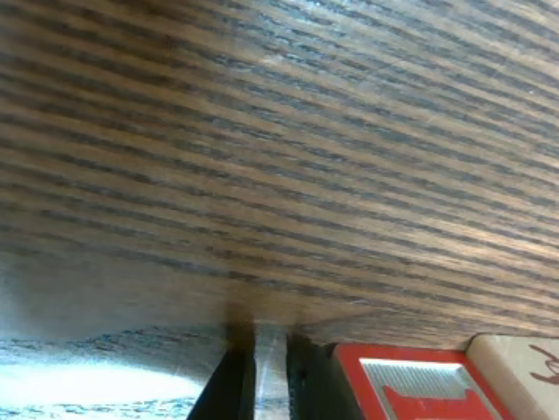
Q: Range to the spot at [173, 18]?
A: Roughly 6.7cm
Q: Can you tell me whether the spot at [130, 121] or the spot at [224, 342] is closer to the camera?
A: The spot at [130, 121]
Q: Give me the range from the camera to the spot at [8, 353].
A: Roughly 8.5cm
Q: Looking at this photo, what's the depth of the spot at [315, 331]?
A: Roughly 9.6cm
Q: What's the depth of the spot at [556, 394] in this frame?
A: Roughly 9.2cm
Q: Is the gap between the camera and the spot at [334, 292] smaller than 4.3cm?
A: No
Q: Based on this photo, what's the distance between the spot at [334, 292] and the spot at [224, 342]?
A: Roughly 2.2cm
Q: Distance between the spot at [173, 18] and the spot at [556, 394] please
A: Roughly 9.0cm
